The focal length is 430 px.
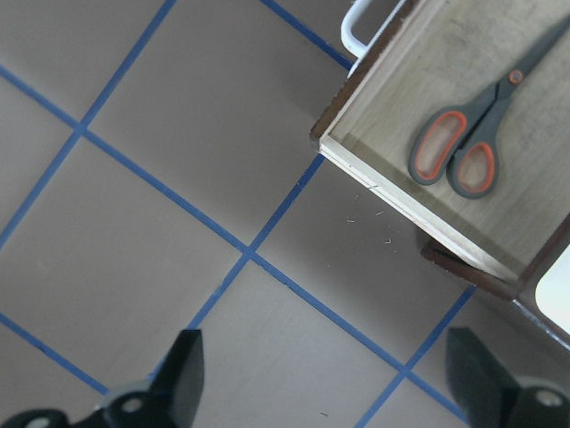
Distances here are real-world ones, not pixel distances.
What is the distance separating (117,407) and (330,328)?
16.47 inches

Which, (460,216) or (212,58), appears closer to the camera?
(460,216)

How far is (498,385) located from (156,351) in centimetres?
45.9

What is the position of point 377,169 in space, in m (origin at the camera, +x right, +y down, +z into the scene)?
(0.083, -0.040, 0.382)

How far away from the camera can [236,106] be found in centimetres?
49.2

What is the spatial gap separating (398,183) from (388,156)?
0.026 m

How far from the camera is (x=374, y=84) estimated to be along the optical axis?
36.6 centimetres

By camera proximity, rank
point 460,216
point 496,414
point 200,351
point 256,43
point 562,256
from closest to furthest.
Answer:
point 496,414, point 200,351, point 562,256, point 460,216, point 256,43

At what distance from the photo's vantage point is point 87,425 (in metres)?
0.104

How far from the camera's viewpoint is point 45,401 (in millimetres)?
508

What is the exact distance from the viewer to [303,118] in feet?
1.613

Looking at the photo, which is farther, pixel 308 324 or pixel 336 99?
pixel 308 324

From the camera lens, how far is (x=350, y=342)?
1.644ft

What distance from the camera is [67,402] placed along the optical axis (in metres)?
0.507

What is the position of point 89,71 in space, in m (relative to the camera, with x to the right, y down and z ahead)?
(-0.224, -0.163, 0.492)

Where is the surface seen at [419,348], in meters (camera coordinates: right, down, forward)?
(0.159, 0.159, 0.501)

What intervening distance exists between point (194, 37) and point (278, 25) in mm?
97

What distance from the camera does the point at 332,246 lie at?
497mm

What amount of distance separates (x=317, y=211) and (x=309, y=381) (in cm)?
20.1

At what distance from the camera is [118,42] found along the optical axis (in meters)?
0.491

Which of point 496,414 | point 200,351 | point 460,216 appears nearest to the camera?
point 496,414

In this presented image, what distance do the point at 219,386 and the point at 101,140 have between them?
1.044ft

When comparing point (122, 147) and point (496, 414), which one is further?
point (122, 147)
